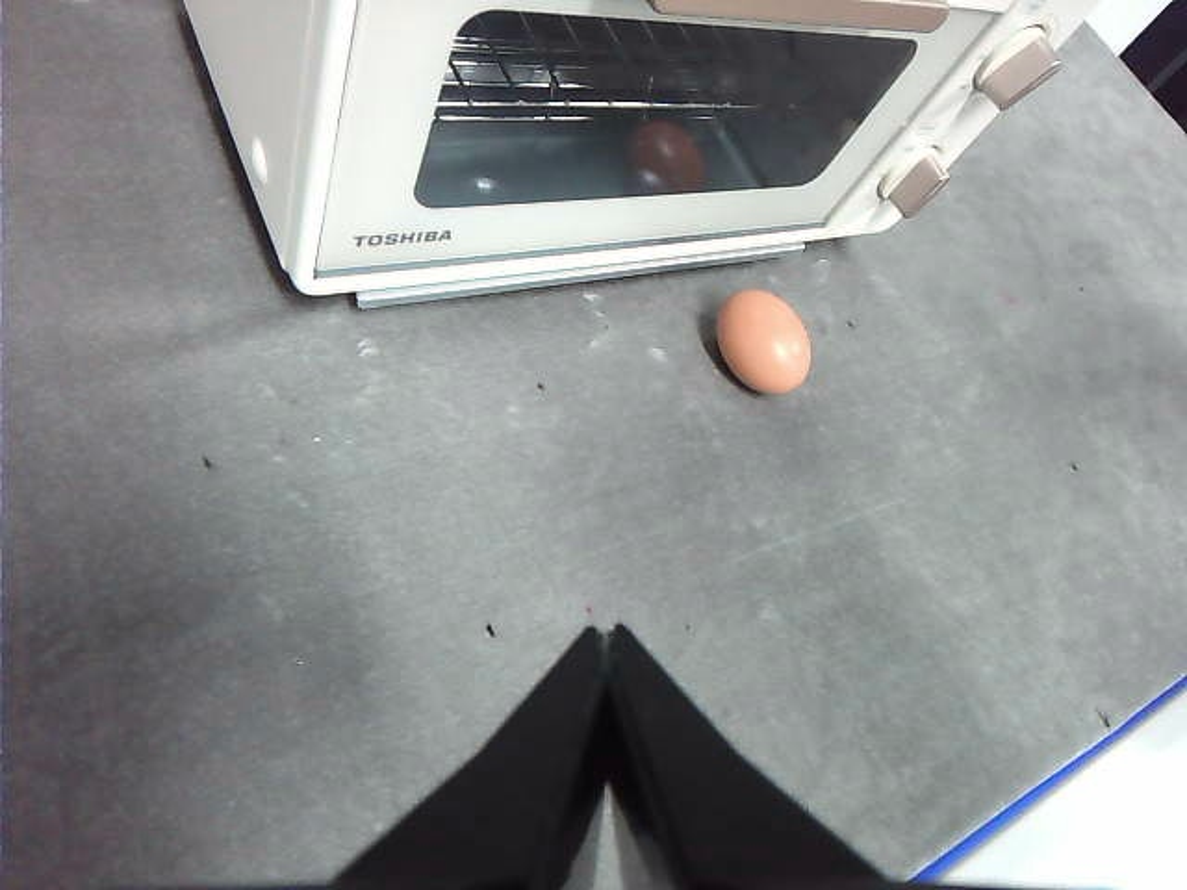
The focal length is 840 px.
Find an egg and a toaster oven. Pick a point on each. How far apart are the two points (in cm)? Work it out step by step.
Egg: at (765, 343), depth ≈ 43.3 cm
Toaster oven: at (434, 147), depth ≈ 30.1 cm
Difference across the image ≈ 15.2 cm
Depth difference = 43.3 − 30.1 = 13.2 cm
Straight-line distance = √(difference across the image² + depth difference²) = √(15.2² + 13.2²) = 20.1 cm
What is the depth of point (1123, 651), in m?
0.461
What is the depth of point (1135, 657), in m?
0.462
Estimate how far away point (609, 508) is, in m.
0.378
